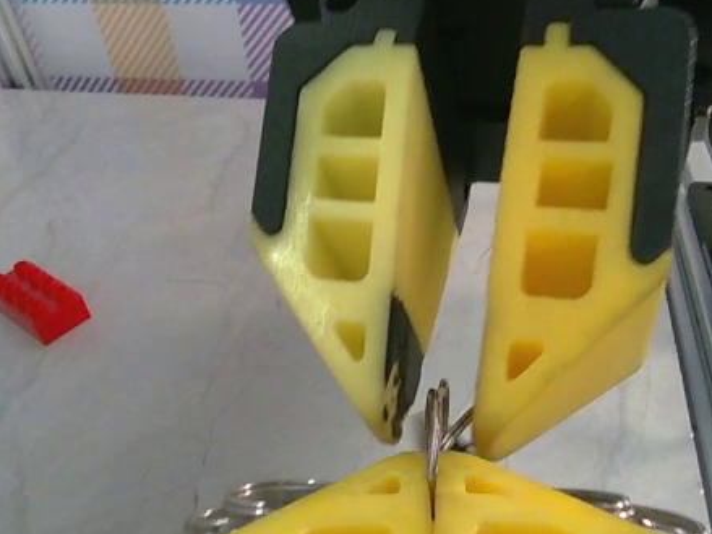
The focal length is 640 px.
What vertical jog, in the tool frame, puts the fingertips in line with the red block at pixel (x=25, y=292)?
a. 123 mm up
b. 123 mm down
b. 123 mm down
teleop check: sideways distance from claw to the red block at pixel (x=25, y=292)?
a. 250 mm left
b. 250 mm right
a. 250 mm left
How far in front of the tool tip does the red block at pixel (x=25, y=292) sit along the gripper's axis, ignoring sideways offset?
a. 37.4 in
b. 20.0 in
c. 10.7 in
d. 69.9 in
c. 10.7 in
